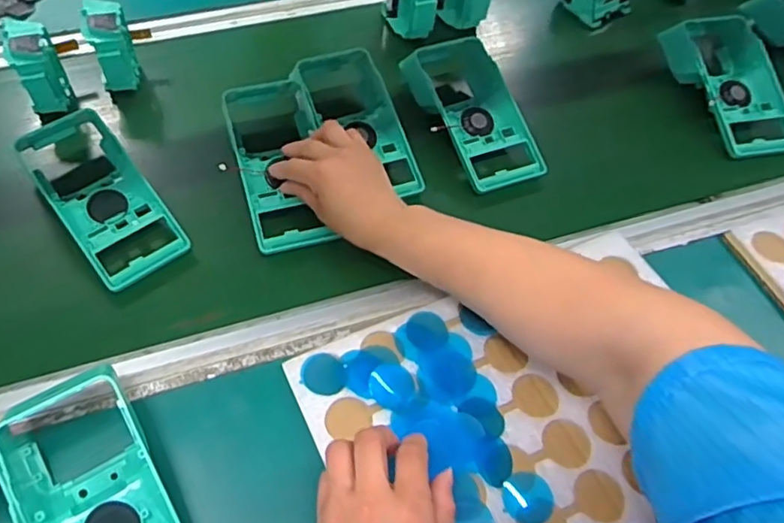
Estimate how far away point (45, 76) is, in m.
0.578
